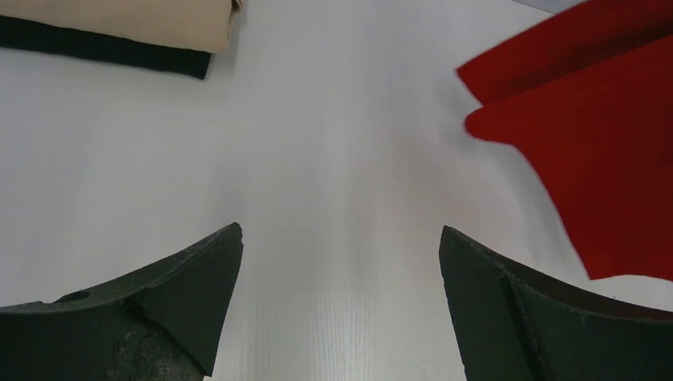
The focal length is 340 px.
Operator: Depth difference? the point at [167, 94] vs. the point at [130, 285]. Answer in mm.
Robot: 258
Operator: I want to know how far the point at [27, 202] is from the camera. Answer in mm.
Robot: 276
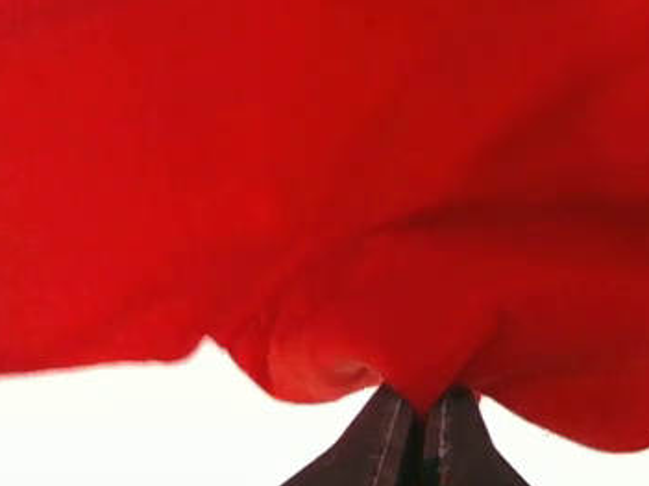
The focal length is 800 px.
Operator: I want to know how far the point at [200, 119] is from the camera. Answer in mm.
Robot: 228
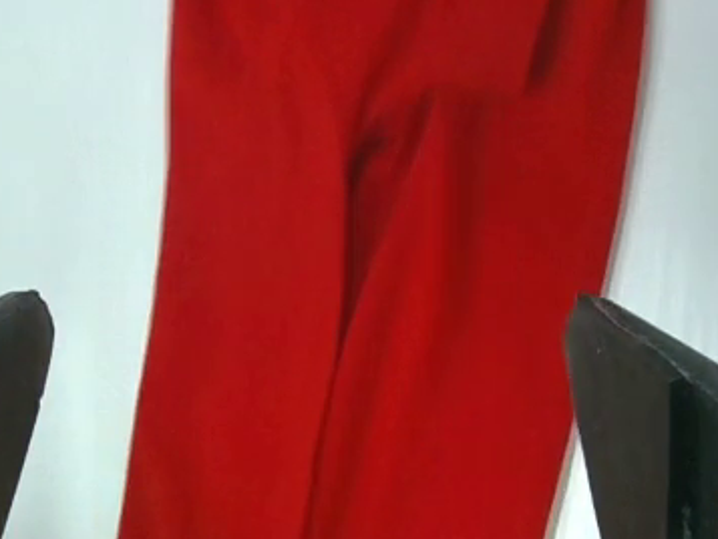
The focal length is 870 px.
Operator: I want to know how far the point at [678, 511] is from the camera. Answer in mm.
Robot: 100
